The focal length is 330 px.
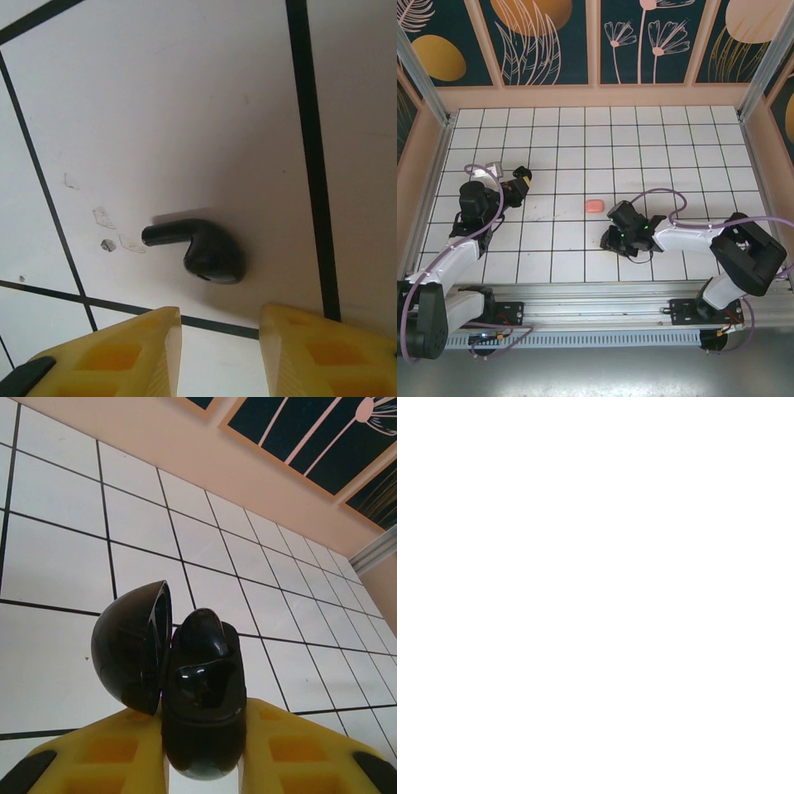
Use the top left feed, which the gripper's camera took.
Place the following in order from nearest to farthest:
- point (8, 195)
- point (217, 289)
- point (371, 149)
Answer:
point (371, 149) → point (217, 289) → point (8, 195)

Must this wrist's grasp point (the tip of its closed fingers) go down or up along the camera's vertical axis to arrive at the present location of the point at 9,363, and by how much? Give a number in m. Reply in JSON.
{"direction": "down", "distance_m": 0.069}

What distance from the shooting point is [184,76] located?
0.259 feet

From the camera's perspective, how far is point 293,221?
76mm

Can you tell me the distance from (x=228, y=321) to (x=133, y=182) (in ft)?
0.167

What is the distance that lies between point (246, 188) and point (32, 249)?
110 millimetres

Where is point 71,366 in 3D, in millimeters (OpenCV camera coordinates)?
(-24, 32, 62)

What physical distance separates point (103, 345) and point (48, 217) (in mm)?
75

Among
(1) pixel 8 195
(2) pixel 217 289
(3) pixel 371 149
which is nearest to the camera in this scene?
(3) pixel 371 149

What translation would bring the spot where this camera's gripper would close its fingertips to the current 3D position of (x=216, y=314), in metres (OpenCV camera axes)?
(-0.001, 0.000, 0.007)

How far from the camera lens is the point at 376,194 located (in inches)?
2.54

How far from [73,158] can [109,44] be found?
40 mm

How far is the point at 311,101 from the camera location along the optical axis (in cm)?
6.5

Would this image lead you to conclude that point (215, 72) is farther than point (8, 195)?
No

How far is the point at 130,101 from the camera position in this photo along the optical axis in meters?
0.090

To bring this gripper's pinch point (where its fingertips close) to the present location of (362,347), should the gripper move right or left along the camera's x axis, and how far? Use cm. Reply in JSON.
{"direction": "right", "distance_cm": 2.6}

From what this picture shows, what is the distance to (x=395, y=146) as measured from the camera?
6.0 centimetres

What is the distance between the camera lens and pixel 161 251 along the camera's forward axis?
10.3 centimetres

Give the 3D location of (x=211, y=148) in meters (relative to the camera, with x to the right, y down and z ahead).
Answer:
(0.003, -0.012, 0.081)

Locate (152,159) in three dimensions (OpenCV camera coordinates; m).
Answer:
(-0.013, -0.011, 0.093)

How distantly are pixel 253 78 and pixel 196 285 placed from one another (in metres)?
0.062

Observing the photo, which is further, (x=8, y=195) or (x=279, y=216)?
(x=8, y=195)

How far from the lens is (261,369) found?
0.098 metres

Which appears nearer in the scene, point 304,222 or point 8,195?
point 304,222

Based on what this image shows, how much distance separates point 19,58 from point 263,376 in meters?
0.127

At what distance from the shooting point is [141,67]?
0.084 meters

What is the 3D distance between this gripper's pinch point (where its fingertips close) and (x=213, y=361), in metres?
0.024
